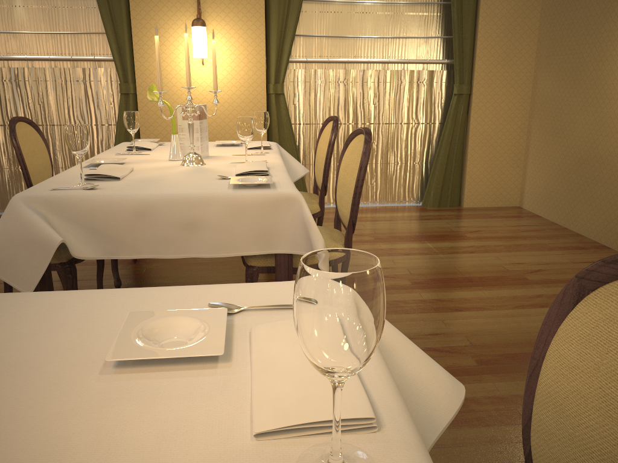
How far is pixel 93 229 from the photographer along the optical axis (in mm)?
1928

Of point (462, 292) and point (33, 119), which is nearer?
point (462, 292)

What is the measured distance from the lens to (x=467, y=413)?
1914 millimetres

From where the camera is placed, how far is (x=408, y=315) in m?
2.72

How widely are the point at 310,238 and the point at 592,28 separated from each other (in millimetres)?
3295

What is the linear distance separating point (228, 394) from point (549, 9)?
488 centimetres

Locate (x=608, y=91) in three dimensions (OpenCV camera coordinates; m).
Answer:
(2.14, -1.00, 3.83)

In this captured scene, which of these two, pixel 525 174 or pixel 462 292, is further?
pixel 525 174

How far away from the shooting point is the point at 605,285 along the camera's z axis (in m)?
0.73

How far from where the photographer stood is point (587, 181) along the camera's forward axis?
13.4ft

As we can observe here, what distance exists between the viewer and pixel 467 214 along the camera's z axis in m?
4.82

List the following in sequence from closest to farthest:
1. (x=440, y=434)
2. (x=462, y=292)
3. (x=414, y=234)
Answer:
(x=440, y=434), (x=462, y=292), (x=414, y=234)

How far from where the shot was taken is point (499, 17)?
4.65m

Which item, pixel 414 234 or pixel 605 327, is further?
pixel 414 234

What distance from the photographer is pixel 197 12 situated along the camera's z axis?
412cm

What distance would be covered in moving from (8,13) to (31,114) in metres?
0.82

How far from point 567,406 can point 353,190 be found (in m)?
1.56

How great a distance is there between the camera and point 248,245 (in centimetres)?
201

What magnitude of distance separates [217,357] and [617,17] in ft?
13.4

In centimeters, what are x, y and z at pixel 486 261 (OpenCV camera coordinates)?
(118, 20, 354)

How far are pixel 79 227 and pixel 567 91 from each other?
3.93 m

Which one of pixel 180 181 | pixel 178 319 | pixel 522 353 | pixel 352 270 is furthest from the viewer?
pixel 522 353

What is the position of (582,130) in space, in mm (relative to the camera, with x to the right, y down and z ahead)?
(2115, -781, 4136)
